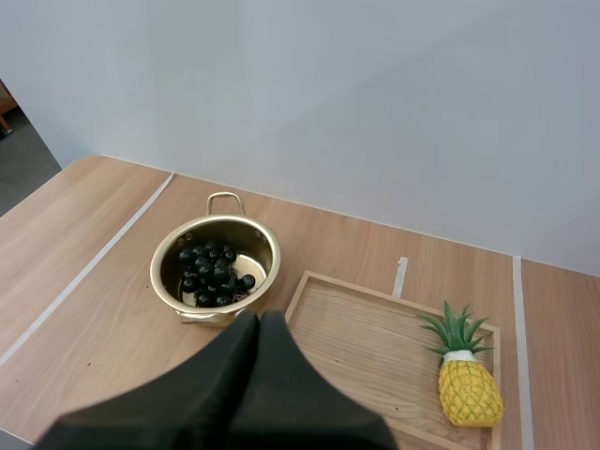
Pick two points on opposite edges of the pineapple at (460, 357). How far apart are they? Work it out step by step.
True span: about 12.5 cm
Endpoints: (451, 309), (474, 426)
Span in the image = sqrt((474 - 451)^2 + (426 - 309)^2) = 119 px
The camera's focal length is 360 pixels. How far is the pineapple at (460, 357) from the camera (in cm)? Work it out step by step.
Distance = focal length * true span / span in the image = 360 * 12.5 / 119 = 37.8 cm
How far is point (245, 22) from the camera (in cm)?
43.8
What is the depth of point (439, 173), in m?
0.501
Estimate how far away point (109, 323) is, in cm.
48.1
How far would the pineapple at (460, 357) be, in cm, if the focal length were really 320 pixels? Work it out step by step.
Distance = focal length * true span / span in the image = 320 * 12.5 / 119 = 33.6 cm
